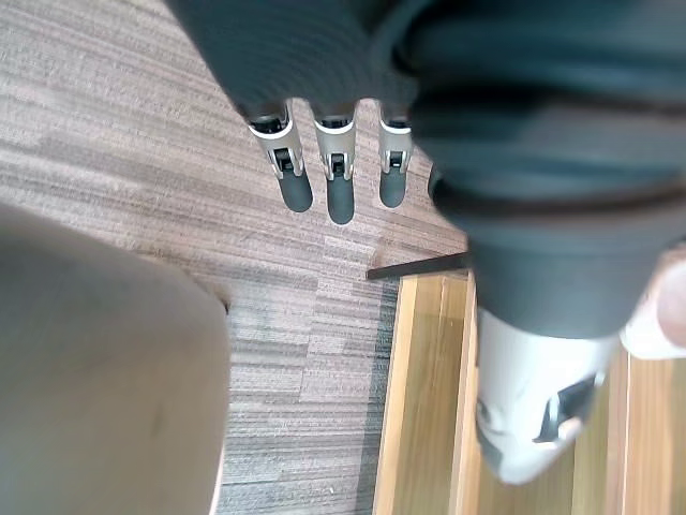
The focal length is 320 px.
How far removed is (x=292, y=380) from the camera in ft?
1.841

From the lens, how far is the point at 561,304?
0.061 meters

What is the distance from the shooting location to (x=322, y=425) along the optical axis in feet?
1.897

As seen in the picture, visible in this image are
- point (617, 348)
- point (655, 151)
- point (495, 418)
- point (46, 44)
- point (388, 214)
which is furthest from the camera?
point (388, 214)

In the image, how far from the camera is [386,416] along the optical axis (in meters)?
0.534

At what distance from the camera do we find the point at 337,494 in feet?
1.905

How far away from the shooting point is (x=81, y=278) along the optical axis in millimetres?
119

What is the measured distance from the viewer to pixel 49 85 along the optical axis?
44.3 centimetres

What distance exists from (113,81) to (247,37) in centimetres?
57.8

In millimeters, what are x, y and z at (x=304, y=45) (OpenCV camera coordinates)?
(-9, -44, 64)

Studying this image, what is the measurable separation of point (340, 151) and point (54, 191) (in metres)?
0.500

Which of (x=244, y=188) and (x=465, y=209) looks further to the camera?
(x=244, y=188)

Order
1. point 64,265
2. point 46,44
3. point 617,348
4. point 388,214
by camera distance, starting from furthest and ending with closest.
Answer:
point 388,214 → point 46,44 → point 617,348 → point 64,265

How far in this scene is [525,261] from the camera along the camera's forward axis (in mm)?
59

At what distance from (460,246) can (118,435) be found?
744mm

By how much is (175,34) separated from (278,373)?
1.903 feet

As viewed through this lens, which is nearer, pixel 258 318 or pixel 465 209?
pixel 465 209

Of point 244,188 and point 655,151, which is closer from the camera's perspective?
point 655,151

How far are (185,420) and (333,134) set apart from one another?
13.8 centimetres

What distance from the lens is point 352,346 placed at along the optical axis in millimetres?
618

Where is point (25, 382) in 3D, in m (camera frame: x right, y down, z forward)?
(-0.088, 0.031, 0.085)

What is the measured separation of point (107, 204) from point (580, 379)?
57.5 cm

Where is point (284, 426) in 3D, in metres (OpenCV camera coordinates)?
(-0.115, 0.271, 0.549)
